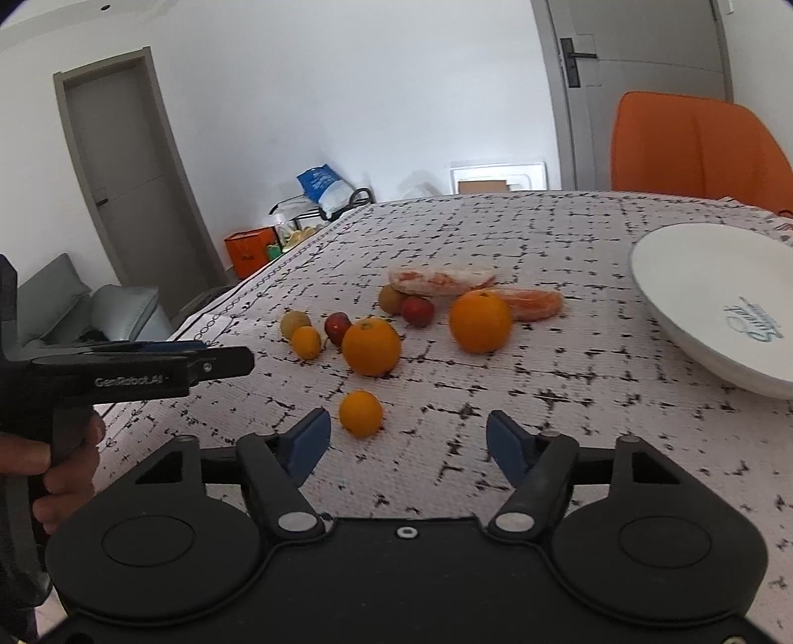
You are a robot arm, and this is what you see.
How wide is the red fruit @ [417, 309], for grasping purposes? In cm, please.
2.2 centimetres

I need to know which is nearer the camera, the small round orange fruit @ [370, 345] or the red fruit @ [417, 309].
the small round orange fruit

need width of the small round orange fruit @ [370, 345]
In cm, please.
3.3 centimetres

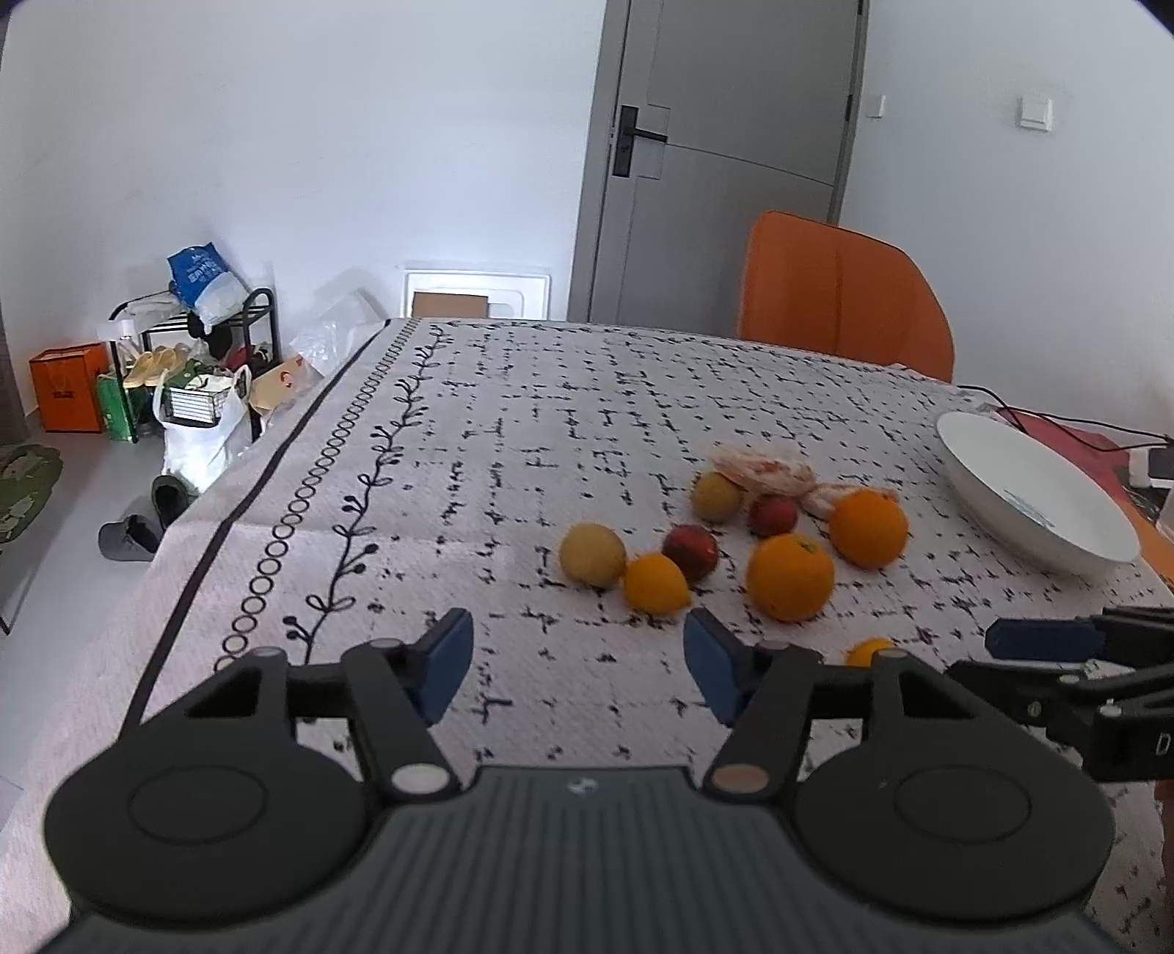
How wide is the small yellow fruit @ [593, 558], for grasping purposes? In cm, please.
2.6 centimetres

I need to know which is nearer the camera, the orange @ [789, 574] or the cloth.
the orange

